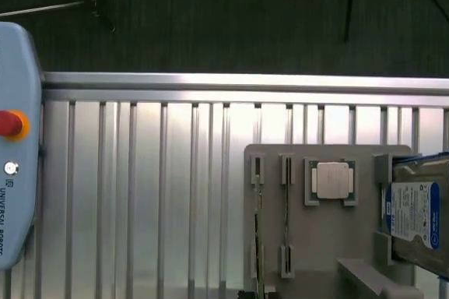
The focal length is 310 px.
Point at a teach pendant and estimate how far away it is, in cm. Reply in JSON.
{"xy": [12, 152], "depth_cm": 35.7}
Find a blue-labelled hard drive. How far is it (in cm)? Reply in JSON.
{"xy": [425, 214], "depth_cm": 27.7}
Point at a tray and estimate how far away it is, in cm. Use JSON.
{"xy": [309, 247], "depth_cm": 37.6}
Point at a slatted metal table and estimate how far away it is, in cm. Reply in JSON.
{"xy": [152, 214], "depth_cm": 38.8}
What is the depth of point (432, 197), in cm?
26.7
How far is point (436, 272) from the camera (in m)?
0.262
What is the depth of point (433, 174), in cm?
26.7
